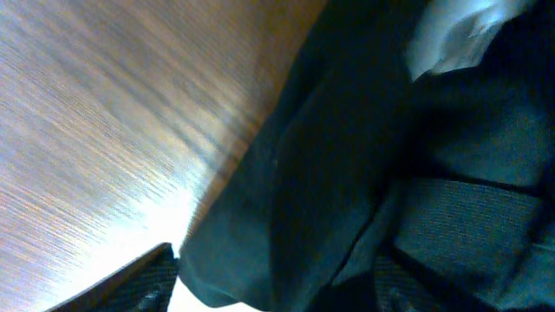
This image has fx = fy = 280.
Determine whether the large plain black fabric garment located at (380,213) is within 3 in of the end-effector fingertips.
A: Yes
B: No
A
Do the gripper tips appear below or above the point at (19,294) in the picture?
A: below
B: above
B
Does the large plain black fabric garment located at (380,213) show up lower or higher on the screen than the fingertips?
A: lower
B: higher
B
